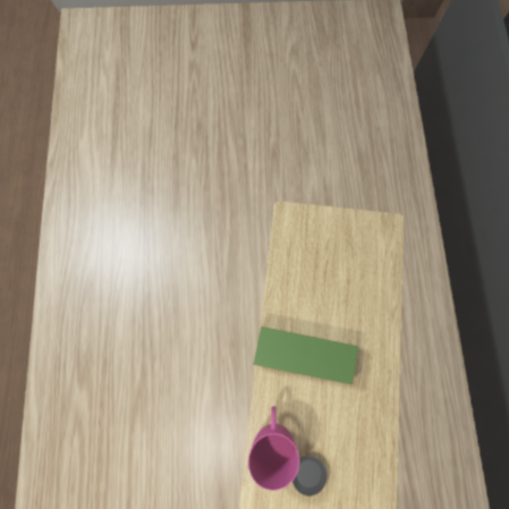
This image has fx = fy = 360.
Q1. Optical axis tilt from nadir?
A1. 12 degrees.

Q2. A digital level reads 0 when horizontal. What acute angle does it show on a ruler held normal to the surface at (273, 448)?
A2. 90 degrees.

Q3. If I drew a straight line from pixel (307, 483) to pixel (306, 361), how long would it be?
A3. 0.237 m.

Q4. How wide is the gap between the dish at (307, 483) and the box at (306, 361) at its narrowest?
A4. 0.149 m.

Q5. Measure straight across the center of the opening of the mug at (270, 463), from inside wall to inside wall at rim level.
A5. 0.088 m.

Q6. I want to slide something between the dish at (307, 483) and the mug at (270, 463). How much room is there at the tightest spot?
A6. 0.010 m.

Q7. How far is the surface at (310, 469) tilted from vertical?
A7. 90 degrees.

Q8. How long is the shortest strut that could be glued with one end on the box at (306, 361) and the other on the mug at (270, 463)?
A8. 0.066 m.

